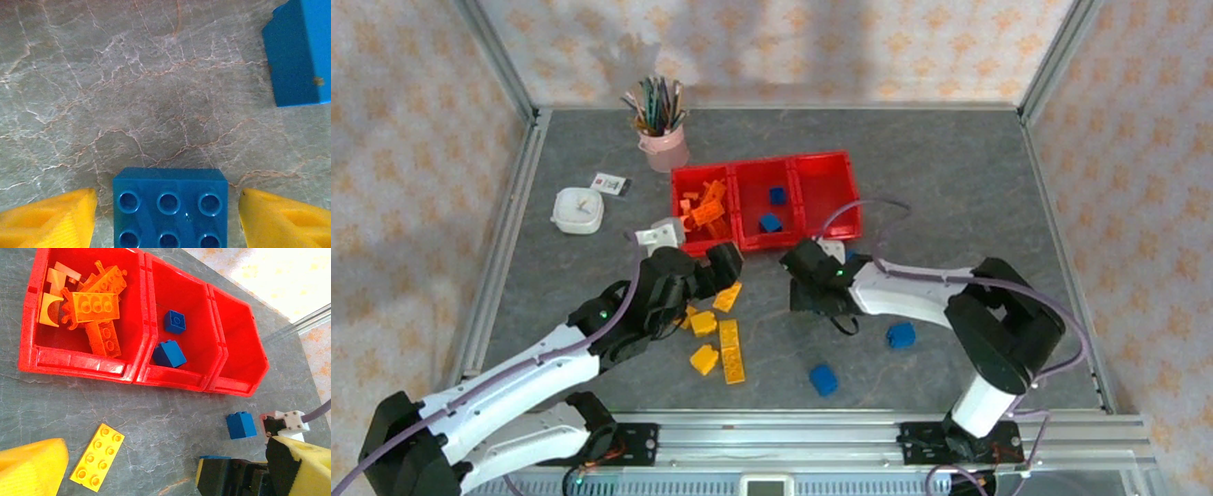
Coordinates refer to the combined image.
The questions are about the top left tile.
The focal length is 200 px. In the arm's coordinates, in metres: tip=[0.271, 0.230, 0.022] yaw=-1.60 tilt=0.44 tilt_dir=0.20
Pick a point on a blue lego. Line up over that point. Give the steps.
Blue lego: pixel (170, 217)
Where the gripper would land: (168, 198)
Offset right in the picture ≈ 0.002 m
Offset up in the picture ≈ -0.002 m
Picture right, in the arm's axes = (cos(yaw), sin(yaw)) = (cos(-1.60), sin(-1.60)) = (-0.029, -1.000)
Picture up, in the arm's axes = (-sin(yaw), cos(yaw)) = (1.000, -0.029)
Move = offset right * picture right + offset up * picture up = 0.002 * (-0.029, -1.000) + (-0.002) * (1.000, -0.029) = (-0.002, -0.002) m
Goal = tip + move = (0.271, 0.230) + (-0.002, -0.002) = (0.269, 0.228) m
Distance to move = sqrt((-0.002)^2 + (-0.002)^2) = 0.003 m
Lined up to begin with (within 0.02 m)? 0.003 < 0.02, so yes
